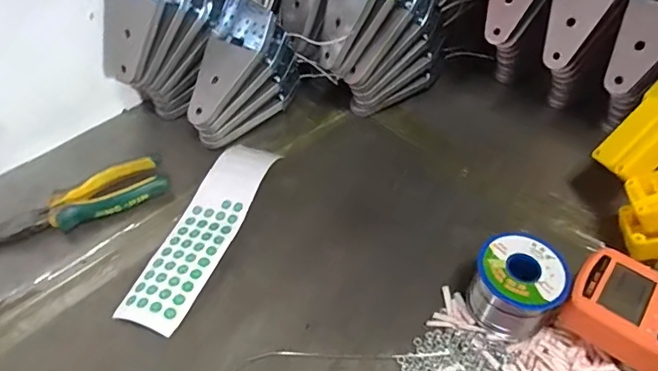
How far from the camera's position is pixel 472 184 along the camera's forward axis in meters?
0.490

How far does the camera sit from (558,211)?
18.46 inches

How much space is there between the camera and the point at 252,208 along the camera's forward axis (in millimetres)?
458

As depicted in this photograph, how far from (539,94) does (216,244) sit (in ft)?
1.462

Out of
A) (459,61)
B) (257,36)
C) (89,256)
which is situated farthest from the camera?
(459,61)

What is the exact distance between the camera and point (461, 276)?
41.1cm

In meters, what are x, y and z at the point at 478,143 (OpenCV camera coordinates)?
(0.170, -0.048, 0.533)

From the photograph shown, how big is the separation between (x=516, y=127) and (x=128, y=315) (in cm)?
45.7

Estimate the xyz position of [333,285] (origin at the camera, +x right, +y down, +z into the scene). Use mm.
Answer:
(4, 88, 416)

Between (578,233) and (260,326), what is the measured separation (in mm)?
309

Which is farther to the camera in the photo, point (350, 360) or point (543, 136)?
point (543, 136)

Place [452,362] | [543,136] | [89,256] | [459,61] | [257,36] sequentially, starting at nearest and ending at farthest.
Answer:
[452,362] < [89,256] < [257,36] < [543,136] < [459,61]

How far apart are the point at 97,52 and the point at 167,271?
0.851 ft

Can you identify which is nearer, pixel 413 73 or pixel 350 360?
pixel 350 360

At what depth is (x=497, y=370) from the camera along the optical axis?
1.163 ft

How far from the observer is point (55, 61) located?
0.483 m

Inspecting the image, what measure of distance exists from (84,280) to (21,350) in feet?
0.222

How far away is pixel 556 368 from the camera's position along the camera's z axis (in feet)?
1.150

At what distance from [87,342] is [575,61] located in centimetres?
54.7

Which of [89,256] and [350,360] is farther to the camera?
[89,256]

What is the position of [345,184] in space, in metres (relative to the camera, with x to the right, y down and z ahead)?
(0.017, -0.001, 0.496)

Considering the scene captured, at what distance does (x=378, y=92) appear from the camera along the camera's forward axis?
546 millimetres

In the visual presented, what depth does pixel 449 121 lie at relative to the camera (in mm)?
558
